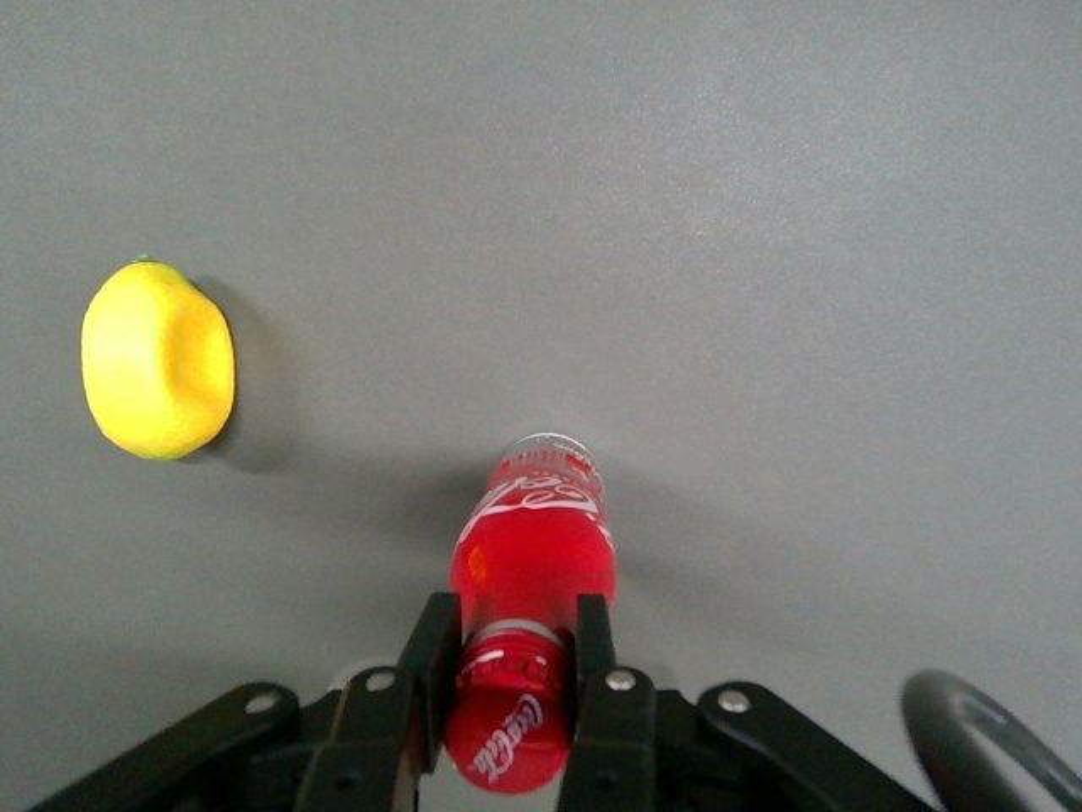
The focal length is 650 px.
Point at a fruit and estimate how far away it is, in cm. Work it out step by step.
Position in the image: (156, 359)
Edges: (158, 261), (158, 459)
Size in the image = 459 - 261 = 198 px
Physical size ~ 8.3 cm
Depth = focal length * physical size / size in the image = 650 * 8.3 / 198 = 27.2 cm
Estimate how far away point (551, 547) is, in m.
0.17
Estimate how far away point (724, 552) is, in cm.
30.6
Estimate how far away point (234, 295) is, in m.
0.30
